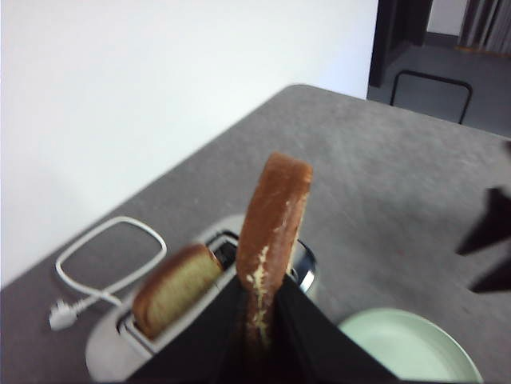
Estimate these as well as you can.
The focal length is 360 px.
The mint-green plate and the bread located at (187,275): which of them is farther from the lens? mint-green plate
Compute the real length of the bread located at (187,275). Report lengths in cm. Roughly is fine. 10
